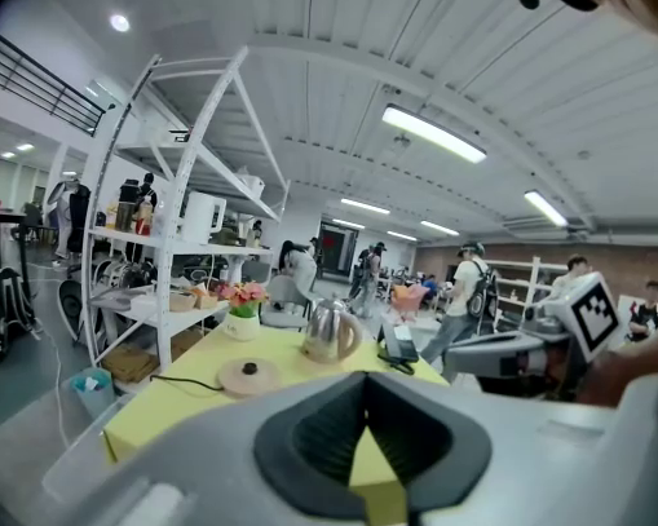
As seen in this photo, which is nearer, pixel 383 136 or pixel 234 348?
pixel 234 348

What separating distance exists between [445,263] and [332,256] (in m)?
3.149

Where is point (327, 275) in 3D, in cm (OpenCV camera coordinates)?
(-3.8, 34.9, 529.5)

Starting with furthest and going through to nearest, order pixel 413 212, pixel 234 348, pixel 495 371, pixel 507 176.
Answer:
pixel 413 212 > pixel 507 176 > pixel 234 348 > pixel 495 371

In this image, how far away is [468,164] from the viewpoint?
7.604 ft

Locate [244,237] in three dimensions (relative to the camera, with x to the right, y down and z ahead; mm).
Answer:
(-782, -244, 1780)

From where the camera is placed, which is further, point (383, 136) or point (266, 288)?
point (383, 136)

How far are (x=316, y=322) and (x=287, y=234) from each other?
5.314 m

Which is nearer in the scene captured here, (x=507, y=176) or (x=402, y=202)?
(x=507, y=176)

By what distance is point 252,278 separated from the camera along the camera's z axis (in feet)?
7.320

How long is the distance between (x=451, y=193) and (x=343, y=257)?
3068mm

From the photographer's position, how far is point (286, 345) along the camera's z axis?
0.643 metres

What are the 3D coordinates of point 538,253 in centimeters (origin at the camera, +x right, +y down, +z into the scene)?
(465.9, -30.4, 293.2)

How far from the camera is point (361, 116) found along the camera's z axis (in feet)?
7.068

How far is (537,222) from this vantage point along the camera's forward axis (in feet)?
8.910

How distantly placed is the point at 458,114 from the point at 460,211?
326.1cm

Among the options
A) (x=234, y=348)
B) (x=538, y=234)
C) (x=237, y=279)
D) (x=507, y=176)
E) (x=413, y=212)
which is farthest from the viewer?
(x=413, y=212)

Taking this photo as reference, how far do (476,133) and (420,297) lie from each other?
3.176 m

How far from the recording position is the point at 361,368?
0.559 meters

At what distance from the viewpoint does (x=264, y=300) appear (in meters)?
0.661

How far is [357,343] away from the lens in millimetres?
540

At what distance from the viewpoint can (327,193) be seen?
5.053 m

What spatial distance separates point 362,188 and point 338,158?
1461mm
